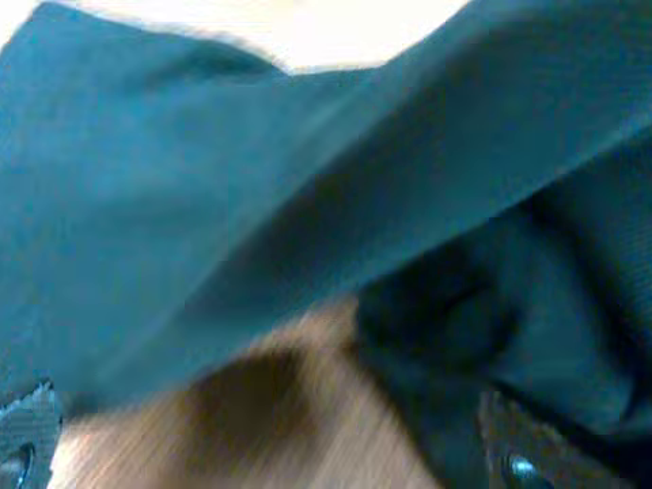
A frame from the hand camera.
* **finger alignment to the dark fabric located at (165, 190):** left 1.8 inches and up 0.4 inches
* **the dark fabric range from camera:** 7.4 inches
